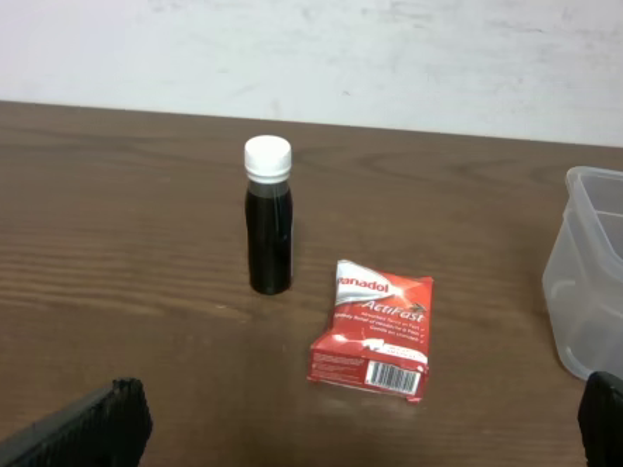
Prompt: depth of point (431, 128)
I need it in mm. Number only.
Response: 573

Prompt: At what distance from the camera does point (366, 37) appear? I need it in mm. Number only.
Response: 514

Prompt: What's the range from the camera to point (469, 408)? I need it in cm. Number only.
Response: 27.1

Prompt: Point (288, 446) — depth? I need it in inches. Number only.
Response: 9.8

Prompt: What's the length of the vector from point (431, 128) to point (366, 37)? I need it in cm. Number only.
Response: 14.0

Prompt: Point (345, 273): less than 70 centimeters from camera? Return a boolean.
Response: true

